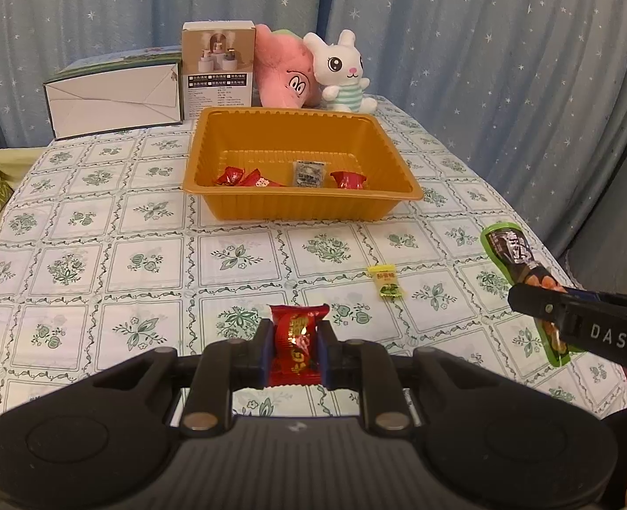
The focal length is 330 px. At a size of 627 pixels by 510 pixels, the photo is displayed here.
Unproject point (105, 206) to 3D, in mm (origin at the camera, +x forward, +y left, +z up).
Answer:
(362, 268, 63)

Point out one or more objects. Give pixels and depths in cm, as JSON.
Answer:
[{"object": "pink plush", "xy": [284, 77], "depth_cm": 55.7}, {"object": "white box", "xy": [115, 101], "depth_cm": 46.2}, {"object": "tall carton", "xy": [218, 70], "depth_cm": 50.6}, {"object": "patterned tablecloth", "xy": [130, 259], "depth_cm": 31.4}, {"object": "white rabbit plush", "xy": [344, 74], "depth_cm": 55.3}, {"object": "orange tray", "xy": [302, 204], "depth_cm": 36.2}]

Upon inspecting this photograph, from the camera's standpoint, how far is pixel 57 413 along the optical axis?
1.93 inches

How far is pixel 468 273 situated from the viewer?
14.70 inches

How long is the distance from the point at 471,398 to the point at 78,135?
678 millimetres

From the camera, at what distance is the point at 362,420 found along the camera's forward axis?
0.064 m

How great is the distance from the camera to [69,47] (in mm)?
618

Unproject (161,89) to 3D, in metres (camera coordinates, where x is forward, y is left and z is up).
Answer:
(0.479, 0.264, 0.290)

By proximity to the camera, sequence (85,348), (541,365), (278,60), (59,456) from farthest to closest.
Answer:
1. (278,60)
2. (541,365)
3. (85,348)
4. (59,456)

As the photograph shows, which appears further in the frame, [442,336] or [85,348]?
[442,336]

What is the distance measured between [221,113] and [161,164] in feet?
0.386

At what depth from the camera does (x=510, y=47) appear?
0.678 meters

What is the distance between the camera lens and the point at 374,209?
0.388 metres

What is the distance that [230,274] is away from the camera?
1.063 feet

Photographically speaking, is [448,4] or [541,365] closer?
[541,365]

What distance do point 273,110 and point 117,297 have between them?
340 millimetres

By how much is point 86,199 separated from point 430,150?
0.591 m

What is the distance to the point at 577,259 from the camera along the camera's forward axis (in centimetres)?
104.4
